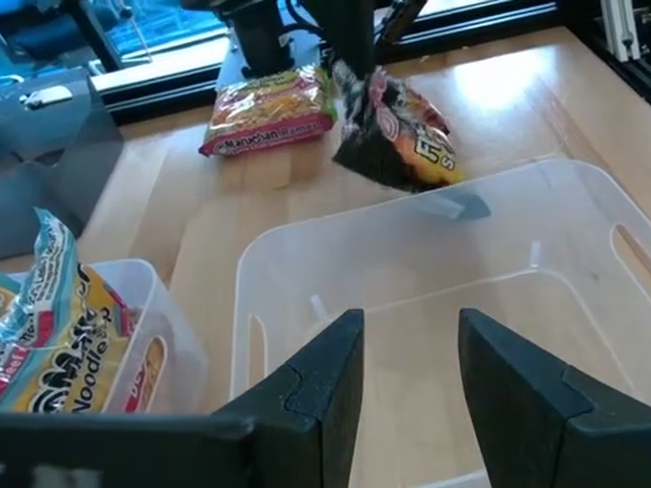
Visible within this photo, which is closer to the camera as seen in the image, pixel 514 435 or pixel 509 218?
pixel 514 435

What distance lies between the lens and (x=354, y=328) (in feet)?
0.301

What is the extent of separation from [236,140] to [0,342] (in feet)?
0.941

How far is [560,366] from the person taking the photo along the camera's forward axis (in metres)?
0.069

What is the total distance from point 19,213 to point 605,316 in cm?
45.0

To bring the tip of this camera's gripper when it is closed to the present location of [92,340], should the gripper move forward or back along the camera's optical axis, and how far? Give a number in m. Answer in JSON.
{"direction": "forward", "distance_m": 0.105}

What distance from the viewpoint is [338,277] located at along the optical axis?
0.317m

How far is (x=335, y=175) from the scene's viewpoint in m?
0.399

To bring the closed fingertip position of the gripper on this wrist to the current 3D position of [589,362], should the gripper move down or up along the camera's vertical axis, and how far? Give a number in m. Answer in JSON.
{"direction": "down", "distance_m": 0.046}

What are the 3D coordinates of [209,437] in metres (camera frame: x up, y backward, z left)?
(-0.016, -0.036, 0.009)

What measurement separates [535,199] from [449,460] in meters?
0.202

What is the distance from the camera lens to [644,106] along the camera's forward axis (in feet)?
1.185

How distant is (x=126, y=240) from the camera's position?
41.0 cm

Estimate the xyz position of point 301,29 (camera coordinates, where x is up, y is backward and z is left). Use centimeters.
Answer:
(25.3, -52.3, 2.7)

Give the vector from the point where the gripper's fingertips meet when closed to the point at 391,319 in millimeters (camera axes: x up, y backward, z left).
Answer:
(-29, -174, -22)

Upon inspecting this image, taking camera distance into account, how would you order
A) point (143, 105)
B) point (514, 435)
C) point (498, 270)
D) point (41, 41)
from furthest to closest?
point (41, 41)
point (143, 105)
point (498, 270)
point (514, 435)

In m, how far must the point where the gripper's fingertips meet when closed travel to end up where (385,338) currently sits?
0.171

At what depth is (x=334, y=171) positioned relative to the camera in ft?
1.321

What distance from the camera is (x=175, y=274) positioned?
1.190 ft

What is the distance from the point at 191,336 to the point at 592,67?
0.449 m

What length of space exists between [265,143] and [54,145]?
10.79 inches

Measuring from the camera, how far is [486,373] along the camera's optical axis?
0.082 metres

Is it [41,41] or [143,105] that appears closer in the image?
[143,105]

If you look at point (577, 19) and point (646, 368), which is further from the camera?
point (577, 19)

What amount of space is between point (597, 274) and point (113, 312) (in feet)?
0.940

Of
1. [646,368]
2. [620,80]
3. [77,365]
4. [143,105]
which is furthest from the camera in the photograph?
[143,105]

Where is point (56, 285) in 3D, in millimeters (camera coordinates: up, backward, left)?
(-19, -216, 125)
